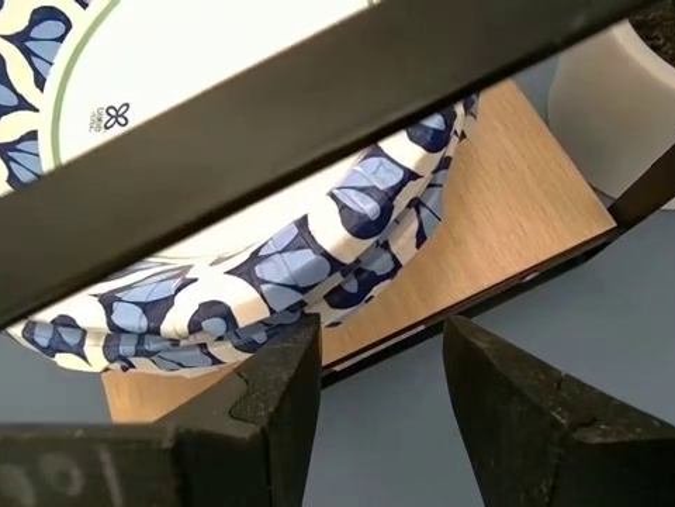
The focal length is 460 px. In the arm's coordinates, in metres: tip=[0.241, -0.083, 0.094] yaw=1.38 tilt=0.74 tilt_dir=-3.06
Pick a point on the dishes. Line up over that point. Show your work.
Dishes: at (238, 282)
Going straight down, the gripper lands at: (420, 376)
Offset right in the picture ≈ -0.033 m
Offset up in the picture ≈ 0.012 m
Picture right, in the arm's axes = (cos(yaw), sin(yaw)) = (cos(1.38), sin(1.38)) = (0.190, 0.982)
Picture up, in the arm's axes = (-sin(yaw), cos(yaw)) = (-0.982, 0.190)
Move = offset right · picture right + offset up · picture up = -0.033 · (0.190, 0.982) + 0.012 · (-0.982, 0.190) = (-0.018, -0.030) m
New position = tip + move = (0.241, -0.083) + (-0.018, -0.030) = (0.223, -0.113) m
Distance to move = √((-0.018)² + (-0.030)²) = 0.035 m
Lined up before moving (within 0.02 m)? 0.035 ≥ 0.02, so no
